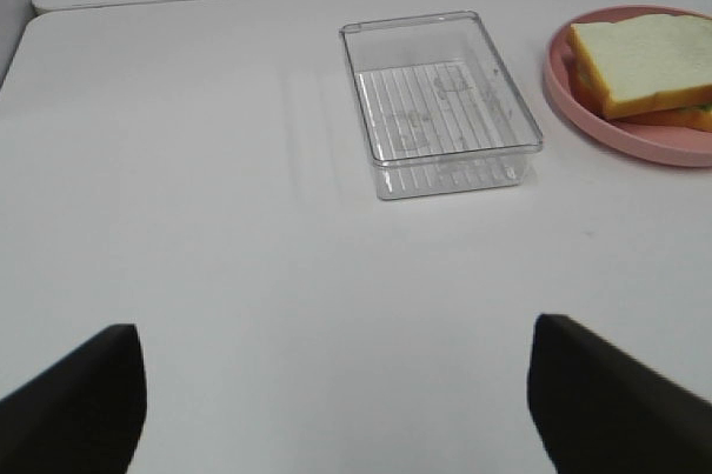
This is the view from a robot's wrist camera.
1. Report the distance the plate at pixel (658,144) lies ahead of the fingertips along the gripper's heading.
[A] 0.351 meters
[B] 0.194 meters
A
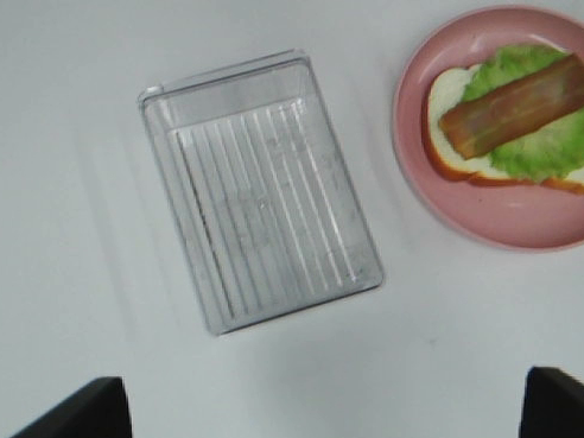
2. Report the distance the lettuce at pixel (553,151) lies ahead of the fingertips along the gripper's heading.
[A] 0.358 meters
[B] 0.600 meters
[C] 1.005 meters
A
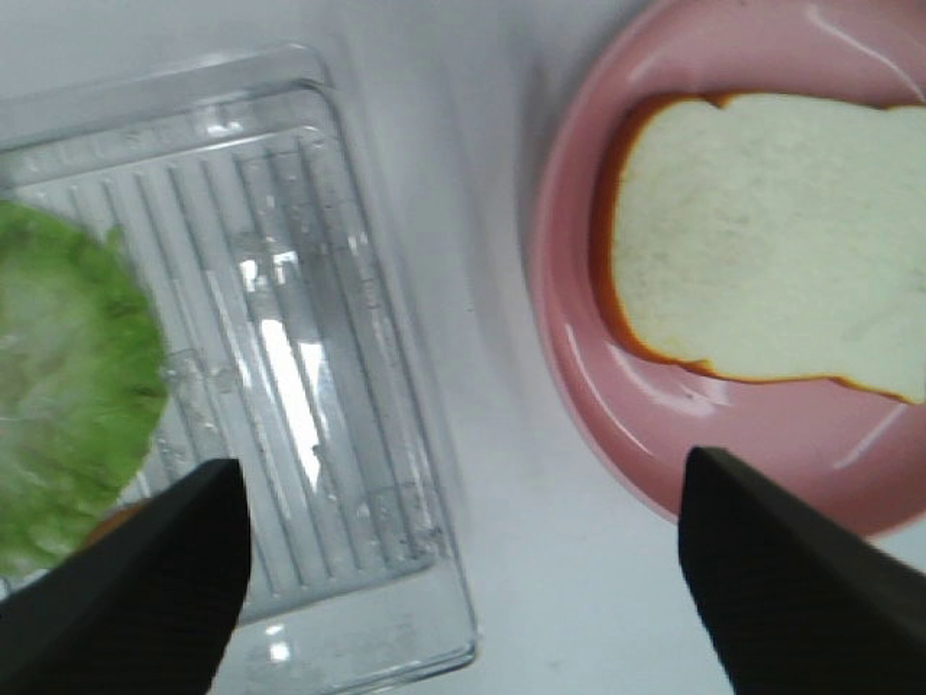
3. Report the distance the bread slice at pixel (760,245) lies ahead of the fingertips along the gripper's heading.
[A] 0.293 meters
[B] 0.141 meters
B
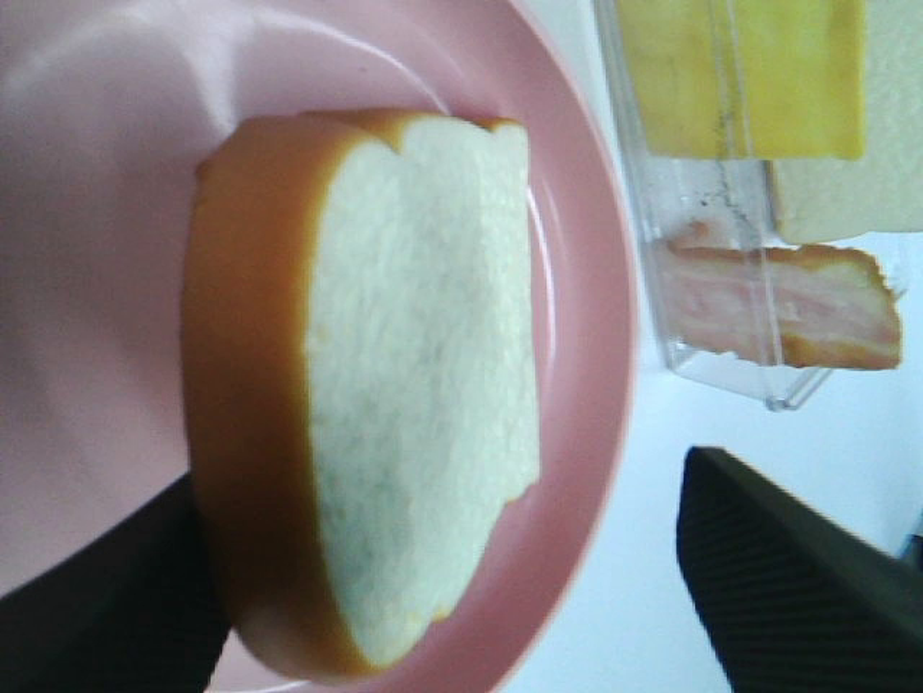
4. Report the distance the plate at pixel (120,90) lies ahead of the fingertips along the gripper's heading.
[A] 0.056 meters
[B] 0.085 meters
A
